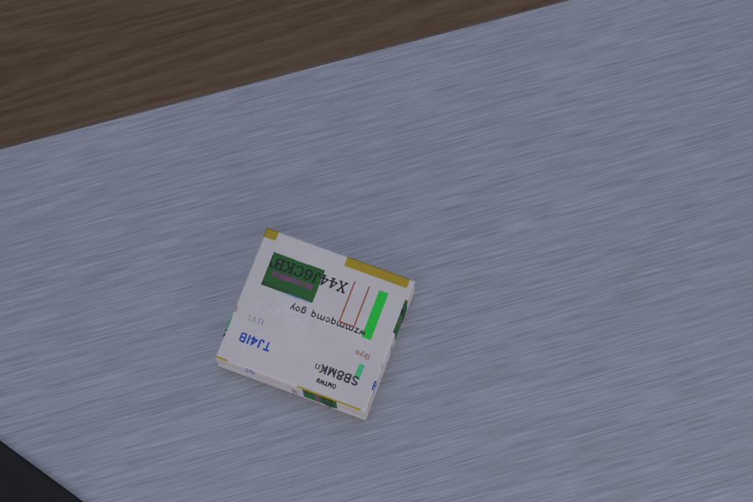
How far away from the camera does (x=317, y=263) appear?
1.00 m

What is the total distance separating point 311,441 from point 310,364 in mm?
46

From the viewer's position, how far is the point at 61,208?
103.8cm

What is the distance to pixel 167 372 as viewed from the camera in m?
1.01

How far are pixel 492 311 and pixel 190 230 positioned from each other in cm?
17.2

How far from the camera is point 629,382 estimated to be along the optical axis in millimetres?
1013

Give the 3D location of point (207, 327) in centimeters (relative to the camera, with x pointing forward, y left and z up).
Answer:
(102.1, 9.2, -4.2)

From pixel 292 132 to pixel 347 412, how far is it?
0.532 feet

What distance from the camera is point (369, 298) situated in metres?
1.00

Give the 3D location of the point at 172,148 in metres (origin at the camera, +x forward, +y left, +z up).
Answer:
(1.046, 0.114, 0.057)

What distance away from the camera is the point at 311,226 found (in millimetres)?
1035

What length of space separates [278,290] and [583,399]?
0.17m

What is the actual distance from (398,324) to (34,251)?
0.21 metres

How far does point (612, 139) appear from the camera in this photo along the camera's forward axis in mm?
1047

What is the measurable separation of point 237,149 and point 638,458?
0.28 metres

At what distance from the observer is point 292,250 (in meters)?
1.00

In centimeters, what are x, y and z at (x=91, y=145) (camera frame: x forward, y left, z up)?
(104.7, 15.9, 5.9)

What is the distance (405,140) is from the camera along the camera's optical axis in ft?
3.44
